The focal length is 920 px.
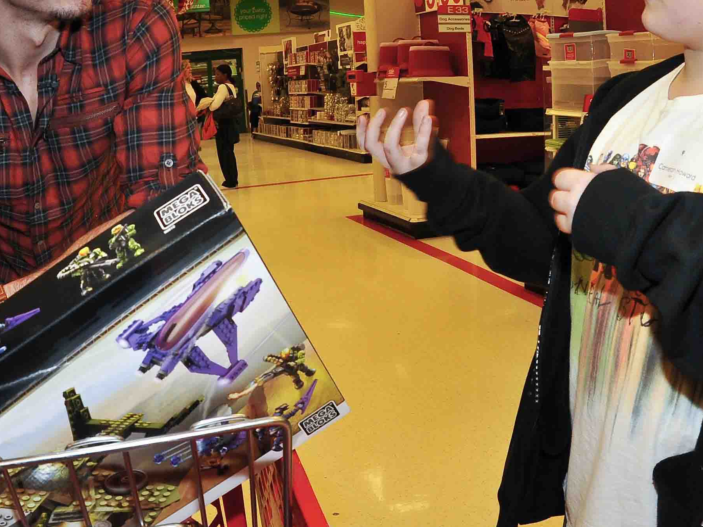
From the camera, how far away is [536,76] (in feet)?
27.7

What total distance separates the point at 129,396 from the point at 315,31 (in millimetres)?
25233

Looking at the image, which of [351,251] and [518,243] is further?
[351,251]

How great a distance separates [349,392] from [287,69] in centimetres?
1744

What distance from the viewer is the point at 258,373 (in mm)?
823

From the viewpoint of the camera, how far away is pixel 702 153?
50.2 inches

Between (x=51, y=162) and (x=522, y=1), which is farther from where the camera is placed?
(x=522, y=1)

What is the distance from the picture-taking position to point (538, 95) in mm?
8494

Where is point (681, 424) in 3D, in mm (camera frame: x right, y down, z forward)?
(467, 229, 1306)

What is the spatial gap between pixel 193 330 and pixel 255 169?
47.4 feet

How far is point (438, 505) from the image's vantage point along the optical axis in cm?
311

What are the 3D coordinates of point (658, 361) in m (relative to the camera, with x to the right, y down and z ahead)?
(0.44, 0.14, 1.32)

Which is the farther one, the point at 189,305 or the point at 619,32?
the point at 619,32

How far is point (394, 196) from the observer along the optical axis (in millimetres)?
8888

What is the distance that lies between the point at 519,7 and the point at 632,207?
27.7 feet

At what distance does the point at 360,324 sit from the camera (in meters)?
5.36

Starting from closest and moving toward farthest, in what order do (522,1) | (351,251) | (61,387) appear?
(61,387) < (351,251) < (522,1)

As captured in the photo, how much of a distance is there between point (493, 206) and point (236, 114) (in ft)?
44.0

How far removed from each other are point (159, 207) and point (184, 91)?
773mm

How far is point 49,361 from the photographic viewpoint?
768mm

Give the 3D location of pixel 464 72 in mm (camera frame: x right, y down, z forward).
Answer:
(1012, -1710, 8364)

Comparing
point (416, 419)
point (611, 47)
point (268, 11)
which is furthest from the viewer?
point (268, 11)

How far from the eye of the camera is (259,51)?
2342 centimetres
